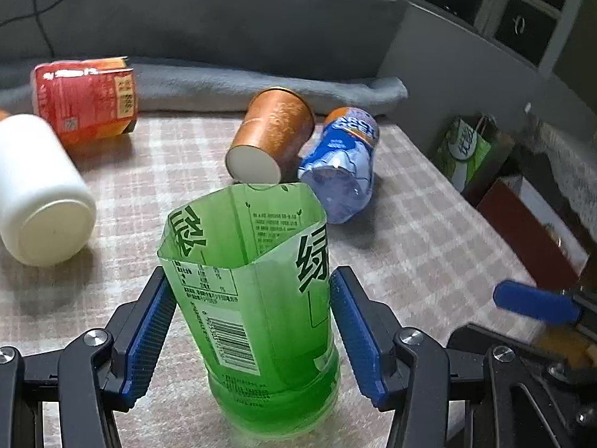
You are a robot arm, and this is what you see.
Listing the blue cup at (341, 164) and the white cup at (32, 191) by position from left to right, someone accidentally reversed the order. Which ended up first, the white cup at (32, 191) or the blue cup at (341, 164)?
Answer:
the blue cup
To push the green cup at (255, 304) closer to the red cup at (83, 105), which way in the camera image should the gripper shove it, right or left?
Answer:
left
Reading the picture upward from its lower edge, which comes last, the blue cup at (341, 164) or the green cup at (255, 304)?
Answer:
the blue cup
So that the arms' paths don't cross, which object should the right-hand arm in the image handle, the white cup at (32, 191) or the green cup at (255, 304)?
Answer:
the green cup
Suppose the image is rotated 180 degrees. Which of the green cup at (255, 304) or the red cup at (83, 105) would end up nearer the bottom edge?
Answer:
the red cup
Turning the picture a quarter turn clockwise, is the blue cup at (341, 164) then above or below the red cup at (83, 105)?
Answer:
below
